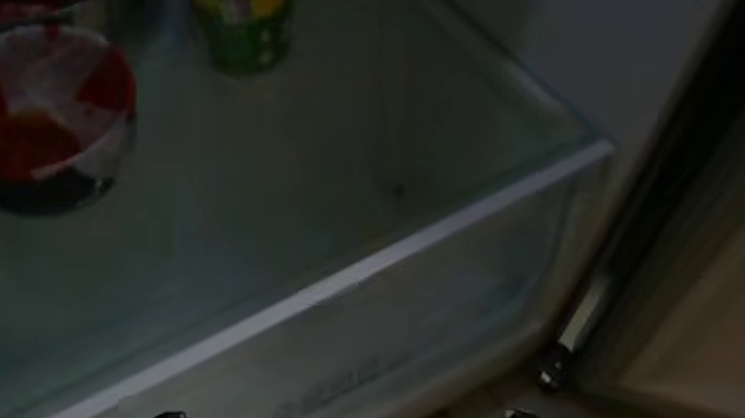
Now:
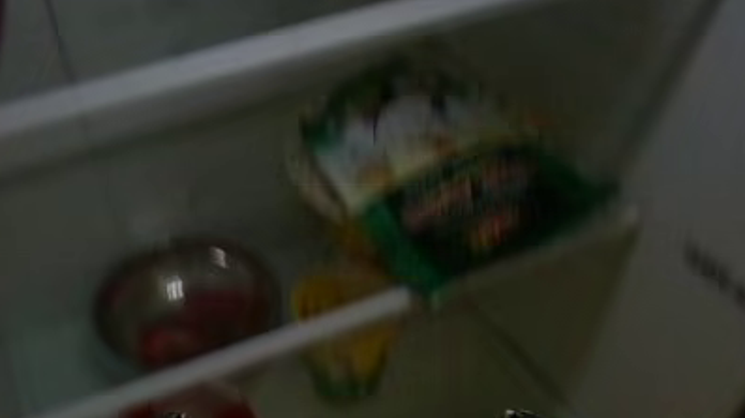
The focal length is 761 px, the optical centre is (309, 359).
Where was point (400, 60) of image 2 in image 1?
out of view
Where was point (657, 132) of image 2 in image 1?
out of view
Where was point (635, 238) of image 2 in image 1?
out of view
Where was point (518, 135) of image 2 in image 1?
out of view
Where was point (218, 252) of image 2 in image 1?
out of view
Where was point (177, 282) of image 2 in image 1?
out of view
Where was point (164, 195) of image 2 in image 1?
out of view
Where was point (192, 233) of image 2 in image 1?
out of view
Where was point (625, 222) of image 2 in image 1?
out of view
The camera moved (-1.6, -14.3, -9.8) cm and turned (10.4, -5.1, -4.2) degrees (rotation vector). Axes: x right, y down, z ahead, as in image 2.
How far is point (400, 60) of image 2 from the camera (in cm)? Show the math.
Same point in image 1: out of view, so can't triangulate
Depth ≈ 51.9 cm
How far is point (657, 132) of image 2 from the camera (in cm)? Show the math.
Same point in image 1: out of view, so can't triangulate
Depth ≈ 46.4 cm
